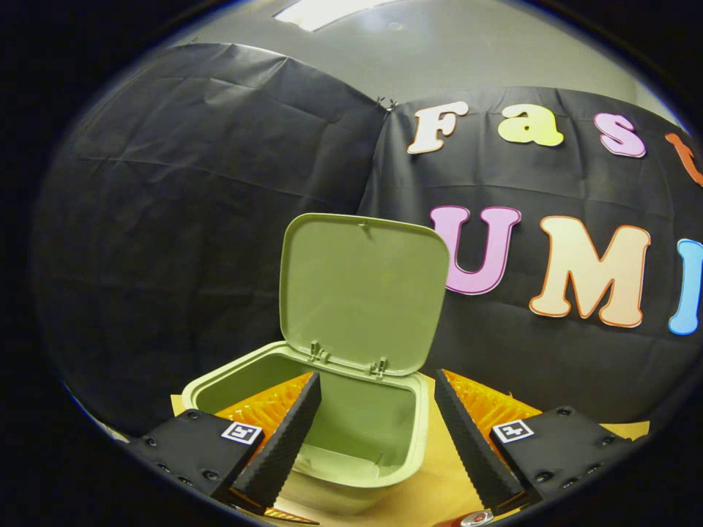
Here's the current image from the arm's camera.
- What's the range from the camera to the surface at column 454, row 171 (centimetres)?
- 72.0 cm
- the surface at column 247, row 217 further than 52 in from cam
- No
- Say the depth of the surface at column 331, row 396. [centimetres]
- 26.2 cm
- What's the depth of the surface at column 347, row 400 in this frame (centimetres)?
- 25.4 cm
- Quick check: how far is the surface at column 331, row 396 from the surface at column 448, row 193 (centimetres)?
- 73.8 cm
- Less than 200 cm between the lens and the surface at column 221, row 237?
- Yes
